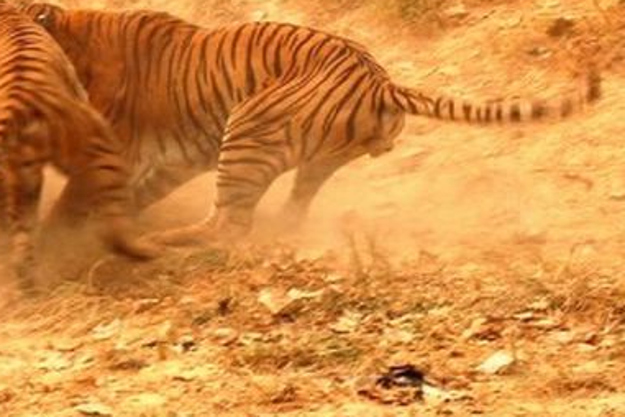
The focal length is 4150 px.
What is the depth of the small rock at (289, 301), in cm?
1313.3
